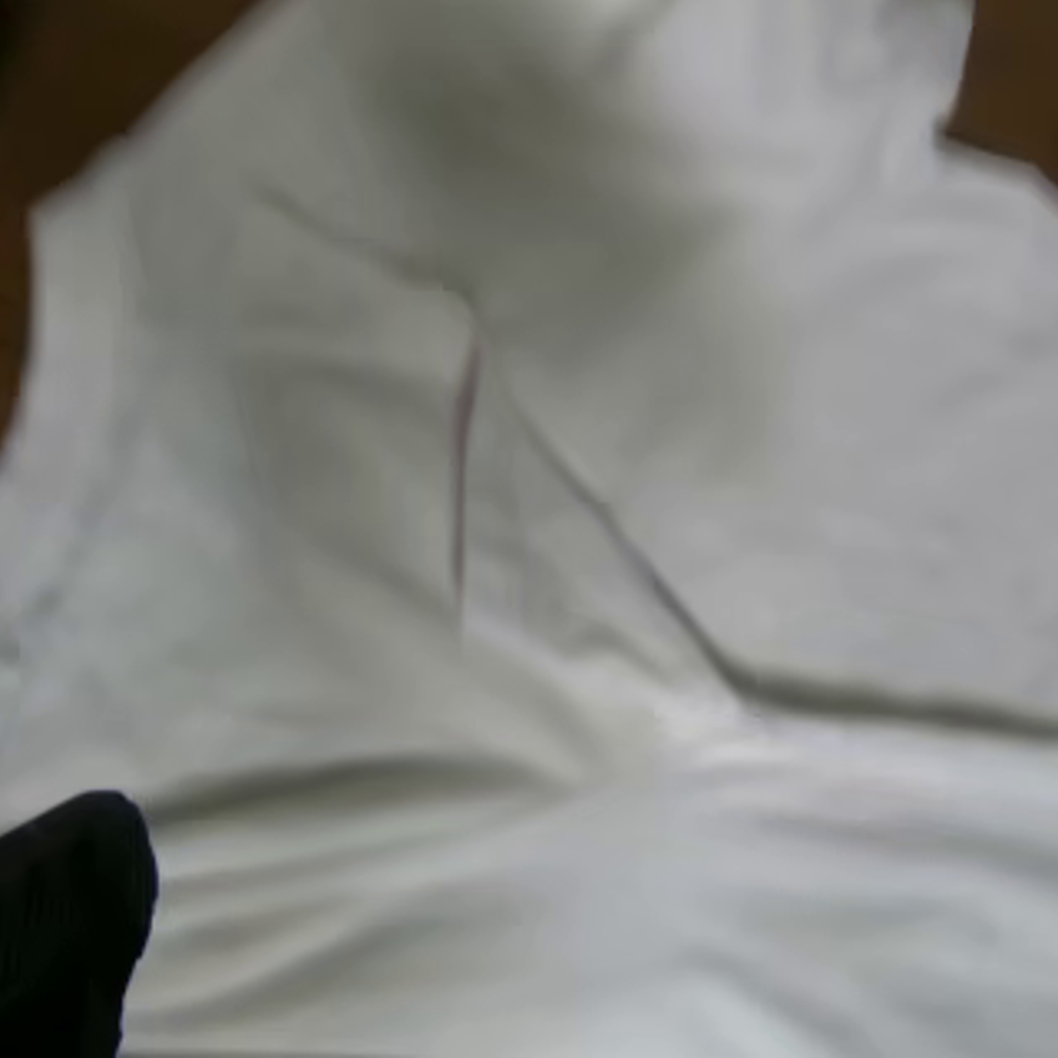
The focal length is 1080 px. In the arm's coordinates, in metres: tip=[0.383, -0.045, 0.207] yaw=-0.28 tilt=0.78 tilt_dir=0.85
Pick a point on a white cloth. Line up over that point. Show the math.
White cloth: at (666, 543)
Spot straight below the gripper: (342, 760)
Error right in the picture ≈ 0.092 m
Error up in the picture ≈ 0.065 m
Picture right, in the arm's axes = (cos(yaw), sin(yaw)) = (cos(-0.28), sin(-0.28)) = (0.961, -0.276)
Picture up, in the arm's axes = (-sin(yaw), cos(yaw)) = (0.276, 0.961)
Move = error right × picture right + error up × picture up = 0.092 × (0.961, -0.276) + 0.065 × (0.276, 0.961) = (0.106, 0.037) m
Goal = tip + move = (0.383, -0.045) + (0.106, 0.037) = (0.489, -0.008) m
Length of the move = √(0.106² + 0.037²) = 0.112 m
Lined up before moving (within 0.02 m)? 0.112 ≥ 0.02, so no
